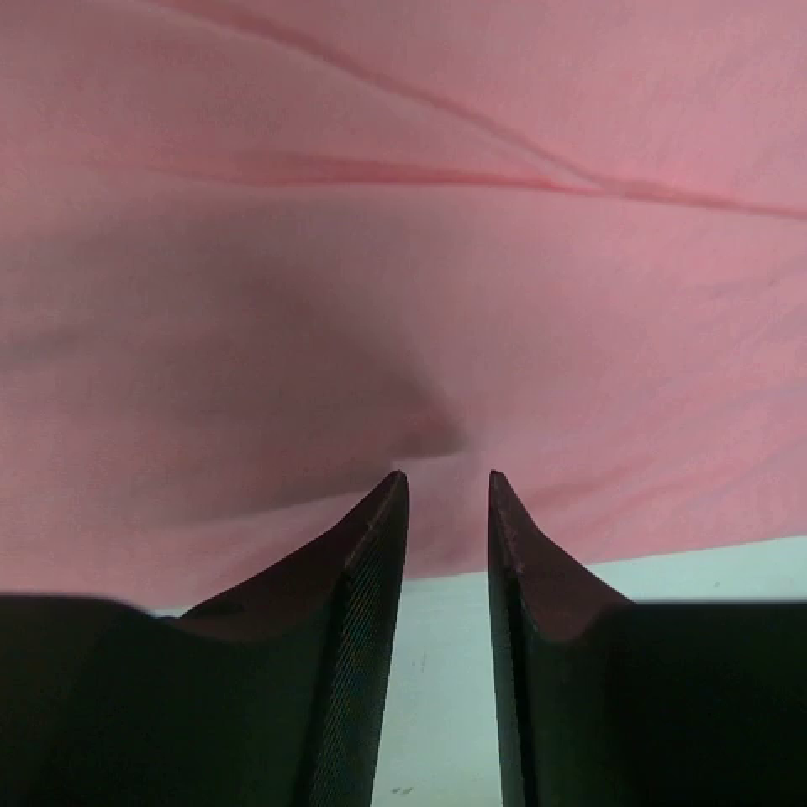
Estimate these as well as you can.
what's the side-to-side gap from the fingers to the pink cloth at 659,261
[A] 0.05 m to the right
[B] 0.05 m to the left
A
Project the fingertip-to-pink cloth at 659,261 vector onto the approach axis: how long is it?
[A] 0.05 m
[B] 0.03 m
A
